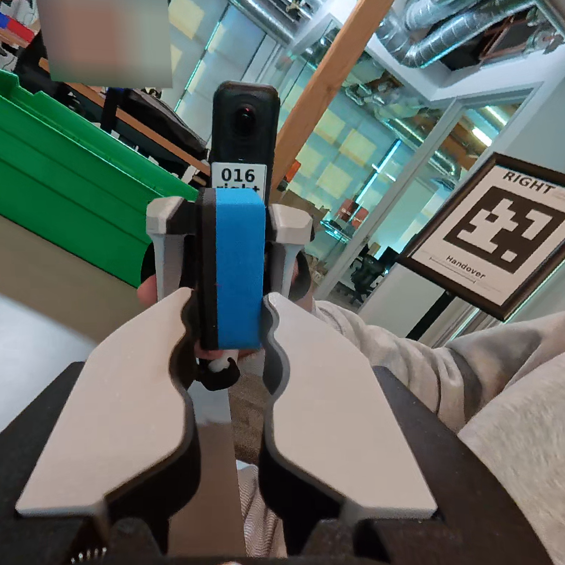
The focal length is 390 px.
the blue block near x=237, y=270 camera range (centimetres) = 12.5
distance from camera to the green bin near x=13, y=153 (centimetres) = 34.4
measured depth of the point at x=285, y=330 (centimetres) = 10.5
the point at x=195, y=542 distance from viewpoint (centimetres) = 18.4
